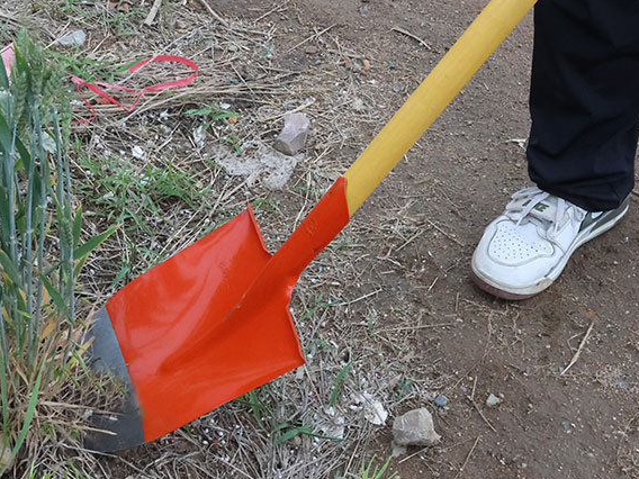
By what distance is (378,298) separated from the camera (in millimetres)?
1840

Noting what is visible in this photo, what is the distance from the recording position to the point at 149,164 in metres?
1.96

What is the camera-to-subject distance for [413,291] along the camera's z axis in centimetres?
187

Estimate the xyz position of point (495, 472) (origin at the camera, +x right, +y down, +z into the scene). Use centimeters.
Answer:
(36, 47, 158)

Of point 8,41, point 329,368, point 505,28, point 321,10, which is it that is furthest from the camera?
point 321,10

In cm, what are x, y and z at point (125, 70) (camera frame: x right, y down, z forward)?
(-54, -47, 218)

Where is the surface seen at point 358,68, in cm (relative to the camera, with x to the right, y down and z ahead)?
(12, -53, 240)

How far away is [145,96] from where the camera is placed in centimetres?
213

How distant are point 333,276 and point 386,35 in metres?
1.02

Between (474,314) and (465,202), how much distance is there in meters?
0.37

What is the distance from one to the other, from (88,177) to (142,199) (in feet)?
0.45

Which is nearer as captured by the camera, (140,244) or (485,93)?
(140,244)

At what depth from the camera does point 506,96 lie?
2434 millimetres

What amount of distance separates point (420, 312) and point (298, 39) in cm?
105

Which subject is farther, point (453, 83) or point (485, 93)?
point (485, 93)

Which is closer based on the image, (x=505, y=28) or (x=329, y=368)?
(x=505, y=28)

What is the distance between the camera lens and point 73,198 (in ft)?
6.05

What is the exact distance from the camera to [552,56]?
1.75m

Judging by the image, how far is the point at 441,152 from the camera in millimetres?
2225

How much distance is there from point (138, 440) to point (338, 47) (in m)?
1.47

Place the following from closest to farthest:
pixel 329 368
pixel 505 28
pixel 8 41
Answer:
1. pixel 505 28
2. pixel 329 368
3. pixel 8 41

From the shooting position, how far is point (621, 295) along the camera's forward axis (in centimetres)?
193

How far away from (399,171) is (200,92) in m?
0.59
